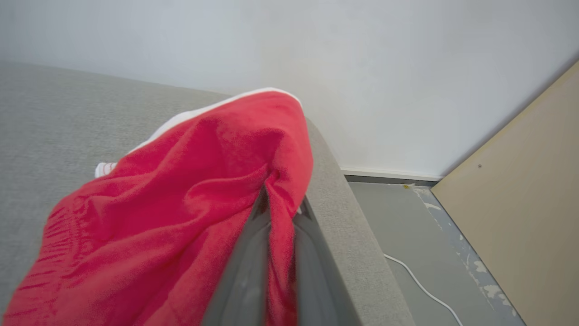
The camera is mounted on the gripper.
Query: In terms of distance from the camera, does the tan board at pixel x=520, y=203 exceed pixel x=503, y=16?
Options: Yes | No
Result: Yes
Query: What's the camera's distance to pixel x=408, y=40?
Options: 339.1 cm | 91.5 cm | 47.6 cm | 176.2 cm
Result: 47.6 cm
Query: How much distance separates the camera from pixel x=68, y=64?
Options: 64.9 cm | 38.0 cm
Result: 38.0 cm
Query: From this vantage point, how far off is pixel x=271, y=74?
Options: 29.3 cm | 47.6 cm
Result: 47.6 cm
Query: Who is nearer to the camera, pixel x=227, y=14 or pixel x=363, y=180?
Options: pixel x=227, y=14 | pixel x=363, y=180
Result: pixel x=227, y=14
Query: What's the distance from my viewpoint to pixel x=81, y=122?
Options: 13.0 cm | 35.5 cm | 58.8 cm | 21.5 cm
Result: 21.5 cm
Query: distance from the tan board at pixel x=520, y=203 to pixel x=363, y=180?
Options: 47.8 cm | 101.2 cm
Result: 47.8 cm
